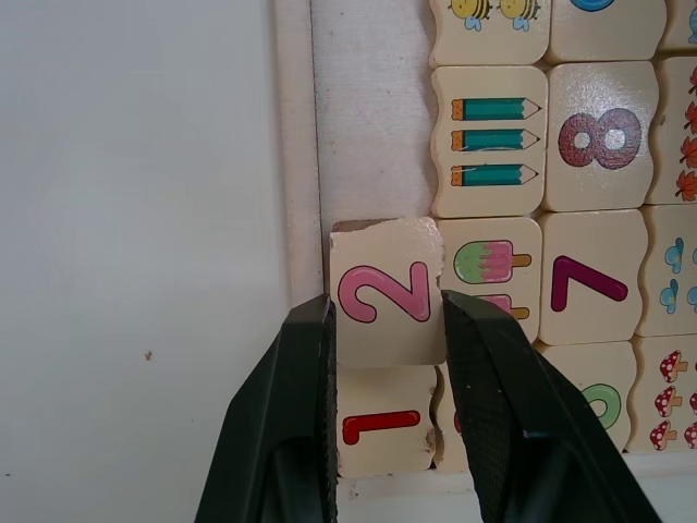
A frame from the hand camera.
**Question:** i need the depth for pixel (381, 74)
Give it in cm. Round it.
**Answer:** 10 centimetres.

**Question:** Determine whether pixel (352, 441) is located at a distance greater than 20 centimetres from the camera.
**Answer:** No.

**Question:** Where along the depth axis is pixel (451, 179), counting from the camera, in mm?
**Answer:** 105 millimetres.

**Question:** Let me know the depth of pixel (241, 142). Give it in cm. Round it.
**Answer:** 11 centimetres.

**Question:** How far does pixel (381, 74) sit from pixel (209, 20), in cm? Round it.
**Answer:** 4 centimetres.

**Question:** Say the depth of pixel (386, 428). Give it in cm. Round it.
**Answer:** 11 centimetres.

